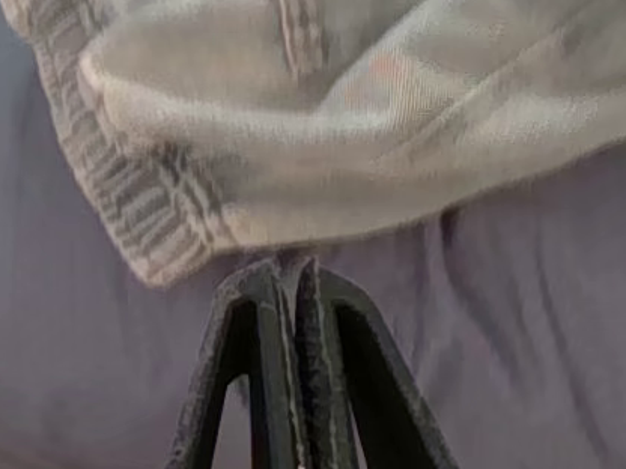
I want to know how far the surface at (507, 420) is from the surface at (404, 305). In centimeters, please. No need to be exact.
6 centimeters
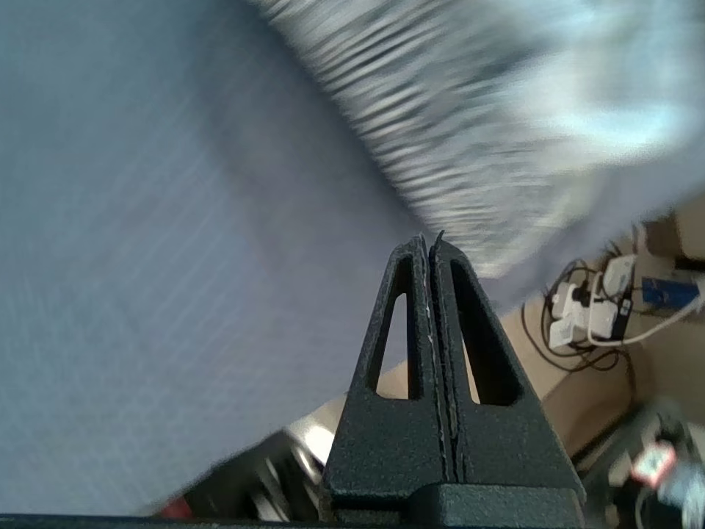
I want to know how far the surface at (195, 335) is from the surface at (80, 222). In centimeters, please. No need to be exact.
6 centimeters
